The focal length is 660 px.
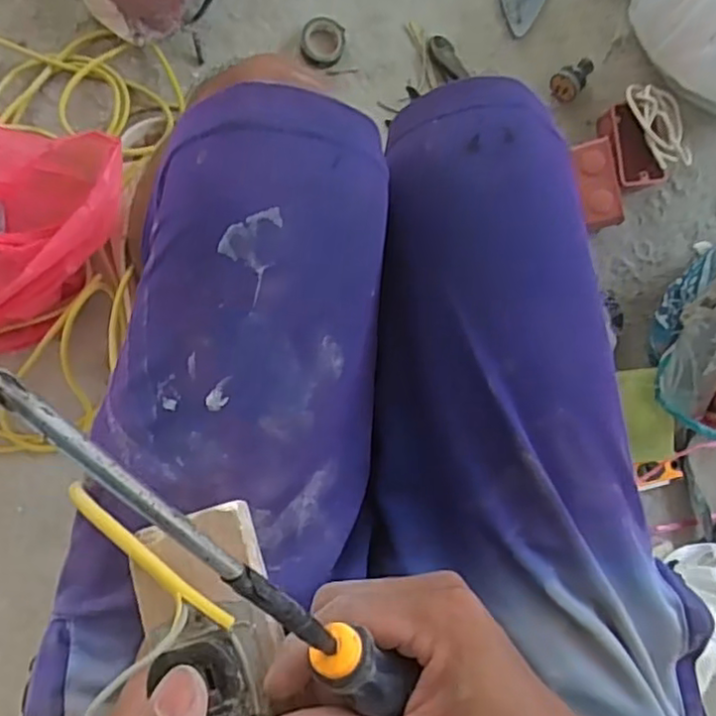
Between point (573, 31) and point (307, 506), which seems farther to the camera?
point (573, 31)

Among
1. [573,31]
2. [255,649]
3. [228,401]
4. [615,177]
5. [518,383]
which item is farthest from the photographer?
[573,31]

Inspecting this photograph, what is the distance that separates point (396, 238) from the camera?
1.092 feet

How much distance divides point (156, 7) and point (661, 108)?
1.939 feet

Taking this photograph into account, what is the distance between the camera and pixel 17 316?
2.241ft

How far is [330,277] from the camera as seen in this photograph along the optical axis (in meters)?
0.293

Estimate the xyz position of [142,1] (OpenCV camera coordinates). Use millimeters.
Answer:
(-223, -369, 688)

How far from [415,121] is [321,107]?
0.229 feet

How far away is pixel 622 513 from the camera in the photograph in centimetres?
32.7

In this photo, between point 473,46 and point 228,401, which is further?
point 473,46

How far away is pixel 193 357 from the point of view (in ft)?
0.925

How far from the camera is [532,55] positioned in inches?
32.65

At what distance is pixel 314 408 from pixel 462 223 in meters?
0.114

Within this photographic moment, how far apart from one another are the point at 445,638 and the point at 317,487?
98 mm

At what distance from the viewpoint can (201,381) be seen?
281 millimetres

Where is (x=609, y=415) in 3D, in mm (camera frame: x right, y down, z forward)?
(127, 29, 336)

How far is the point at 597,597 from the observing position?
318mm

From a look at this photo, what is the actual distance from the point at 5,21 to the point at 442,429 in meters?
0.741

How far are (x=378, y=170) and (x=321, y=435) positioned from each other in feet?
0.410

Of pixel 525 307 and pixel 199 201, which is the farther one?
pixel 525 307

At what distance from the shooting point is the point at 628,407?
798 millimetres

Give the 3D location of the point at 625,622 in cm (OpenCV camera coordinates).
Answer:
(13.0, 12.8, 32.2)

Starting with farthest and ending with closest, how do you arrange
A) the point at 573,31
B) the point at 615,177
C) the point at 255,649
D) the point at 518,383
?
1. the point at 573,31
2. the point at 615,177
3. the point at 518,383
4. the point at 255,649
